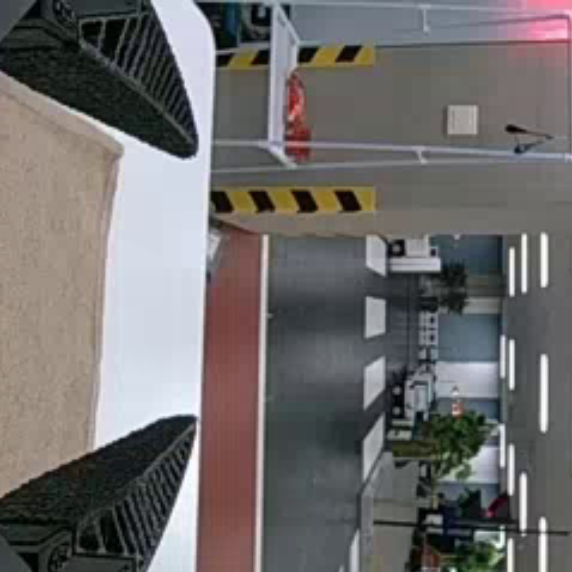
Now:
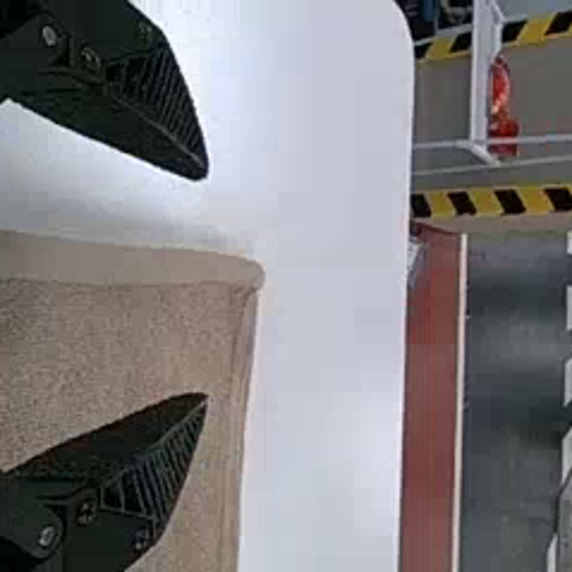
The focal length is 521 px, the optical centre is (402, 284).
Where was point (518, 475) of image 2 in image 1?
[320, 471]
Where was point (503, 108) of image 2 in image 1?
[298, 118]
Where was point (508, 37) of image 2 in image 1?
[304, 59]
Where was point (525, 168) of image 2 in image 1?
[317, 171]
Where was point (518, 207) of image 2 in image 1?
[311, 205]
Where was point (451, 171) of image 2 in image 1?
[252, 170]
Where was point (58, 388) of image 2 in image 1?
[22, 166]
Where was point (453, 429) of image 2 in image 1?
[256, 423]
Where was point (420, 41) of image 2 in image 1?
[223, 50]
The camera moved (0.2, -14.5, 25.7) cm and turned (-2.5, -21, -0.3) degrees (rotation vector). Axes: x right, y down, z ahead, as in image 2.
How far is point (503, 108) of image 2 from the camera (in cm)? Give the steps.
Same point in image 1: (298, 118)
Lens distortion: small
Corrected for the turn = (298, 118) rotated by (2.5, 21, 0.3) degrees = (492, 93)
Parallax in y = 93 - 108 = -15 px
Pixels from centre = 93 - 284 = -191 px
Depth = (focal length * move down - pixels from centre * move ahead) / parallax = (521 * (-14.5) - (-191) * 25.7) / (-15) = (-7554.5 - (-4908.7)) / (-15) = -2645.8 / (-15) = 176.4 cm
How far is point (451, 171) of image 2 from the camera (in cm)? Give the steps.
Same point in image 1: (252, 170)
Lens distortion: small
Corrected for the turn = (252, 170) rotated by (2.5, 21, 0.3) degrees = (447, 150)
Parallax in y = 150 - 171 = -21 px
Pixels from centre = 150 - 284 = -134 px
Depth = (focal length * move down - pixels from centre * move ahead) / parallax = (521 * (-14.5) - (-134) * 25.7) / (-21) = (-7554.5 - (-3443.8)) / (-21) = -4110.7 / (-21) = 195.7 cm
